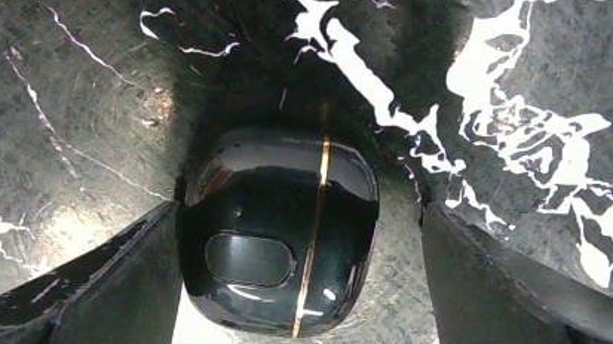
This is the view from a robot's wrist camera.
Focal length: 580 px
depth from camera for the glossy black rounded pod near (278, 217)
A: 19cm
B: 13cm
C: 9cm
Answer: B
